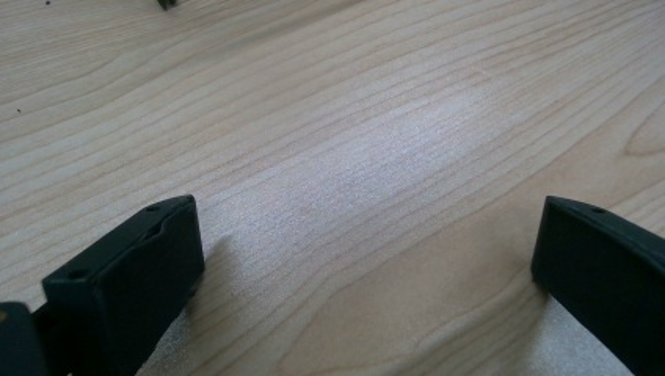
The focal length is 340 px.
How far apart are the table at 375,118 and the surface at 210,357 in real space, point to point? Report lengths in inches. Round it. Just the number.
3
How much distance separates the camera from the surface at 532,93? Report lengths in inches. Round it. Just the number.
5
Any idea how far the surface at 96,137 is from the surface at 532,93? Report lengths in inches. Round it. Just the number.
6
